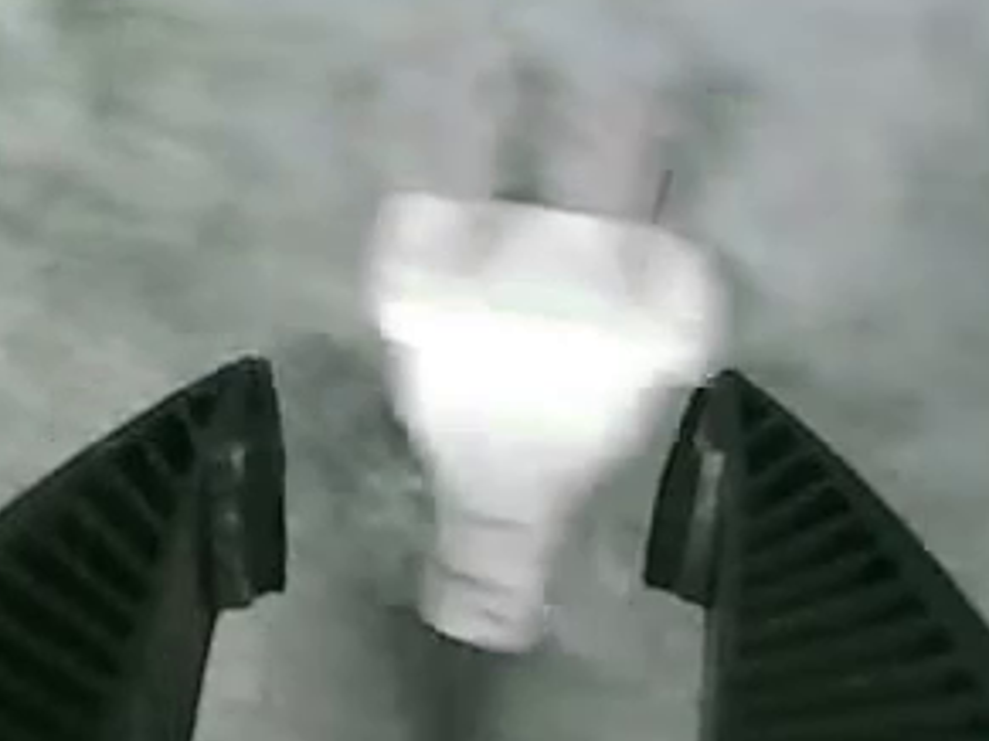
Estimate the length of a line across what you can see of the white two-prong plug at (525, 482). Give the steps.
Actual span ≈ 3.4 cm
Edge pixels: (504, 652), (559, 210)
Span in pixels = √((559 - 504)² + (652 - 210)²) = 445 px
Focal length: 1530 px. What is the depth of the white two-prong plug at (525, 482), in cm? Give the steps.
Depth = focal length × actual span / span in pixels = 1530 × 3.4 / 445 = 11.7 cm
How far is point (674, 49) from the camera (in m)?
0.113
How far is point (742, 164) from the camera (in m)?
0.117
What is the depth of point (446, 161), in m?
0.118
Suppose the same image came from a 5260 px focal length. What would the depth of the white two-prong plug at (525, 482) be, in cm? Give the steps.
Depth = focal length × actual span / span in pixels = 5260 × 3.4 / 445 = 40.2 cm
